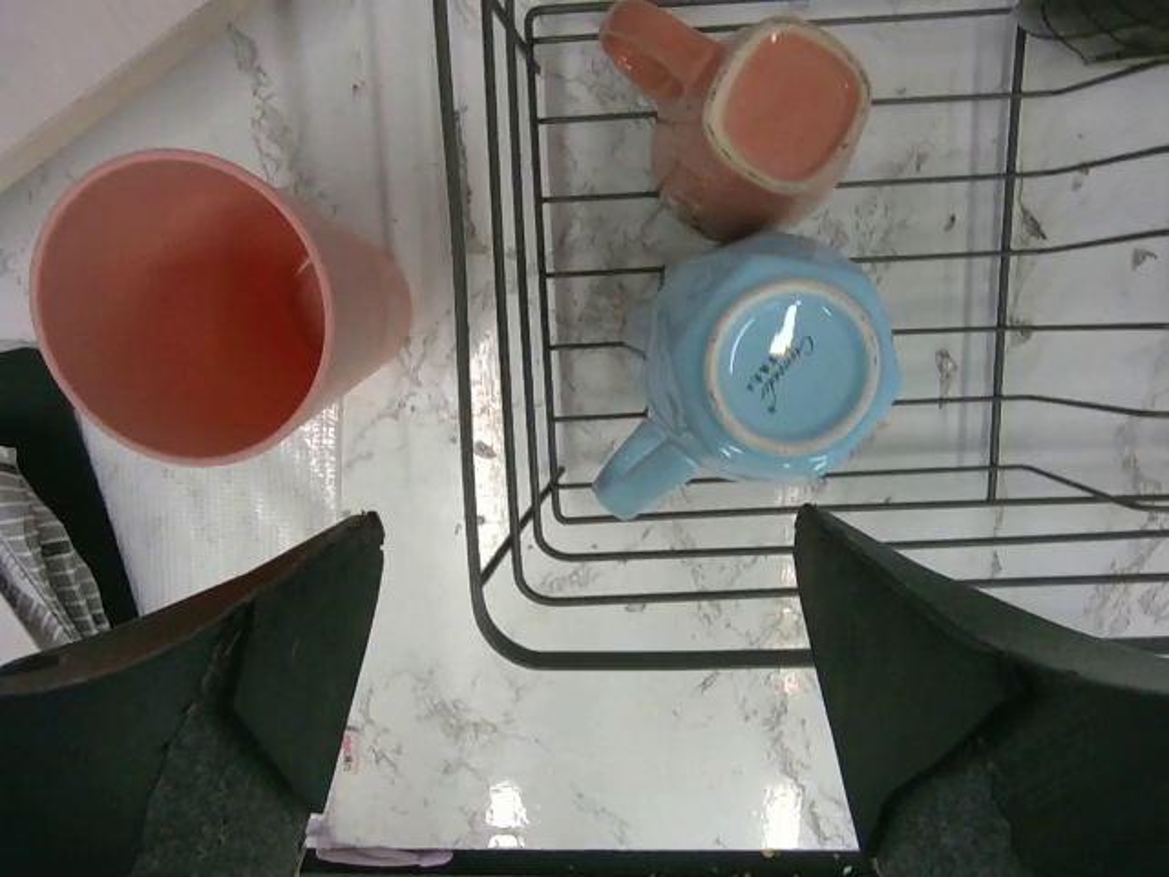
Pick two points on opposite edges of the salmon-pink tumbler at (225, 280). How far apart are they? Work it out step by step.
Actual size ≈ 8.6 cm
Opposite edges: (129, 446), (278, 190)
Apparent size = √((278 - 129)² + (446 - 190)²) = 296 px
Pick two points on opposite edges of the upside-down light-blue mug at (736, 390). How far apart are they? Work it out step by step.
Actual size ≈ 6.6 cm
Opposite edges: (706, 255), (757, 479)
Apparent size = √((757 - 706)² + (479 - 255)²) = 230 px
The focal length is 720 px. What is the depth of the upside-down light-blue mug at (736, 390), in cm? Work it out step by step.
Depth = focal length × actual size / apparent size = 720 × 6.6 / 230 = 20.7 cm
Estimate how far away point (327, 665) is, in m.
0.119
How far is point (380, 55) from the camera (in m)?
0.303
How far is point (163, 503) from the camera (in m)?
0.344
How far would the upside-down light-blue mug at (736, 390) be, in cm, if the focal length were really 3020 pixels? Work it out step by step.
Depth = focal length × actual size / apparent size = 3020 × 6.6 / 230 = 86.7 cm
